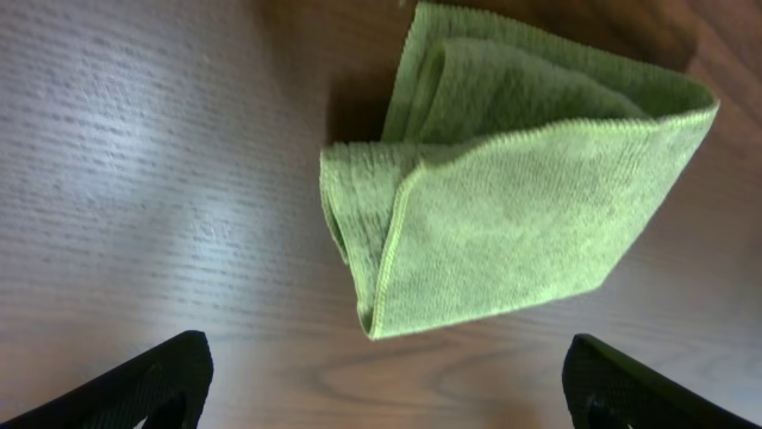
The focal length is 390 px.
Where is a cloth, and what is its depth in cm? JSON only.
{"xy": [491, 207], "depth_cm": 15.0}
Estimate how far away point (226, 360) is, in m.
0.226
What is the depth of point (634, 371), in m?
0.071
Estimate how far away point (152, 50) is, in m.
0.131
